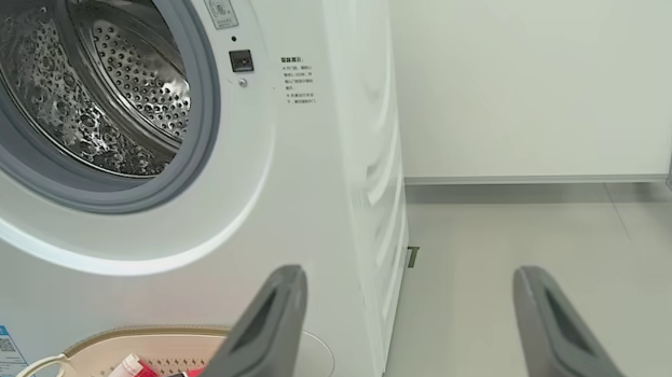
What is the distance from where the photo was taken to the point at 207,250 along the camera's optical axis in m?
0.644

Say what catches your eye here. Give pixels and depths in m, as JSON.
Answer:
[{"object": "white washing machine", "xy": [304, 116], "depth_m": 0.555}]

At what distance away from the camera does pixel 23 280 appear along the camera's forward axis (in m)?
0.716

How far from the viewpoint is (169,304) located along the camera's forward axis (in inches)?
27.13

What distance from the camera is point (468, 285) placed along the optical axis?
38.19 inches

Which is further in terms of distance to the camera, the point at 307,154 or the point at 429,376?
the point at 429,376

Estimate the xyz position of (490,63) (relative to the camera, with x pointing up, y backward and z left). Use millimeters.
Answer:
(259, -1120, -313)

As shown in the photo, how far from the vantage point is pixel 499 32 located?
109.7 cm

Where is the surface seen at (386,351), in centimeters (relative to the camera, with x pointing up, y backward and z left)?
(-23.7, -74.9, -6.8)

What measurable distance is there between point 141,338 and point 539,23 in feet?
3.023

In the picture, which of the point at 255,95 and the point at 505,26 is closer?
the point at 255,95

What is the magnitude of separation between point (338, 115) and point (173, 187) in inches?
8.69

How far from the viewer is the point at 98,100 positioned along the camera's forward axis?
3.271 feet

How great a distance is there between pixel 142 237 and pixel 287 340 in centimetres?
62.7

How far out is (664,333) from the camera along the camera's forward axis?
0.770 metres

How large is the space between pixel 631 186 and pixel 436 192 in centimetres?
48.7

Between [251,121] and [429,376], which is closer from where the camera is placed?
[251,121]

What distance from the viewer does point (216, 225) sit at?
64.8cm
